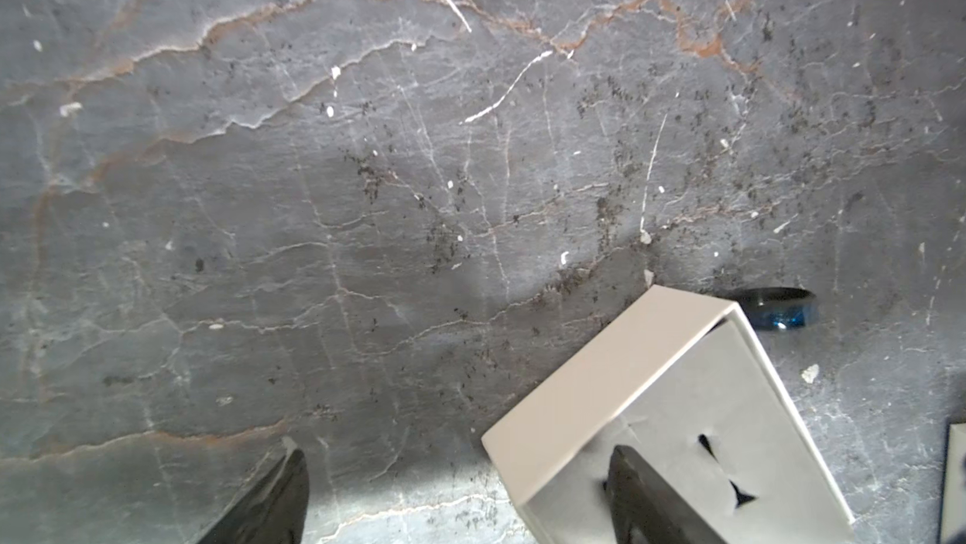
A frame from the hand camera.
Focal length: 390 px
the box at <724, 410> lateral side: right
